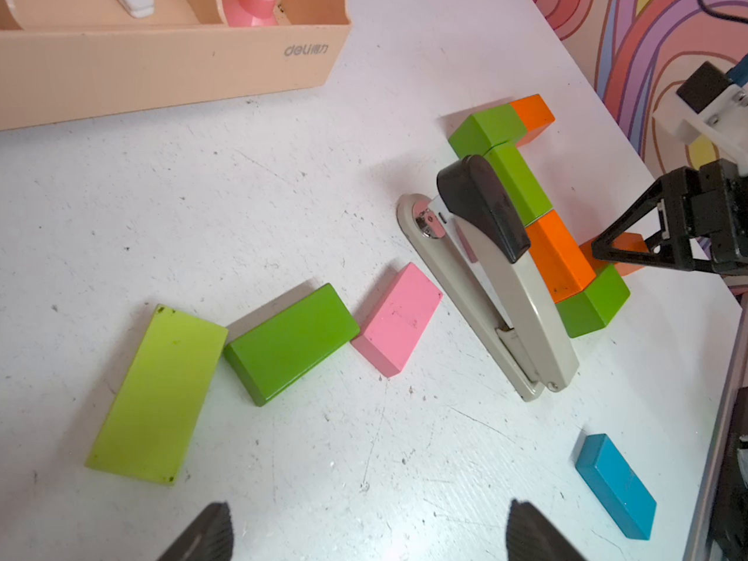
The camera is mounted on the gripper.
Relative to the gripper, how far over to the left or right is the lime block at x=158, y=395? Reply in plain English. 7.8 centimetres left, roughly.
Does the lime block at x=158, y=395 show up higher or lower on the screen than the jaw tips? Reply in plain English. In the picture, the lime block at x=158, y=395 appears higher than the jaw tips.
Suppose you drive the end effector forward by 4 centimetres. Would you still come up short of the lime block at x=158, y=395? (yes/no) Yes.
